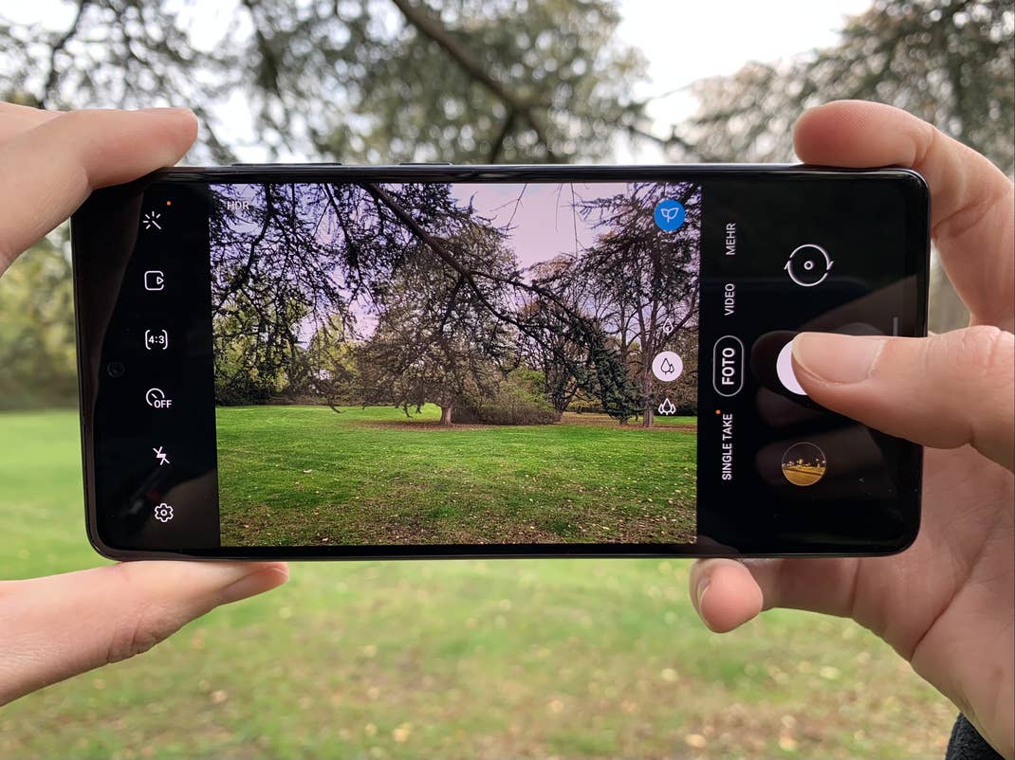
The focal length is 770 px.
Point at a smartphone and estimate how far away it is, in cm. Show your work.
Position in the image: (492, 359)
Edge pixels: (84, 365), (925, 328)
Apparent size = sqrt((925 - 84)**2 + (365 - 328)**2) = 842 px
Real size ~ 15.8 cm
Depth = focal length * real size / apparent size = 770 * 15.8 / 842 = 14.4 cm
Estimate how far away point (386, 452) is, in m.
0.146
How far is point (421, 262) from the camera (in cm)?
14.5
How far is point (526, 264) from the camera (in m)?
0.146
